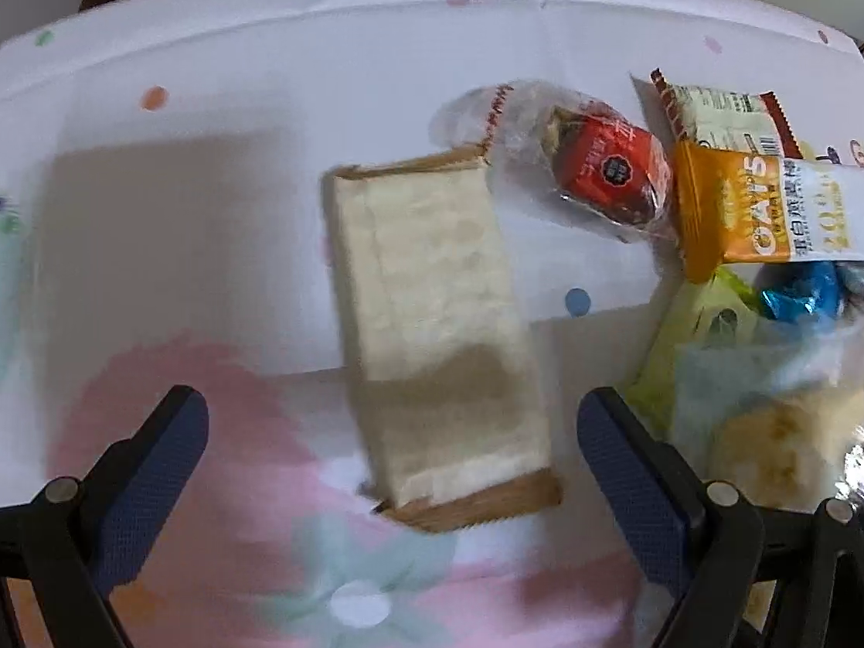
- Which side edge of the frame is the red round snack farthest from: right or left?
- Left
- Would taping a card over the right half of the image leave the red round snack mostly uncovered?
- No
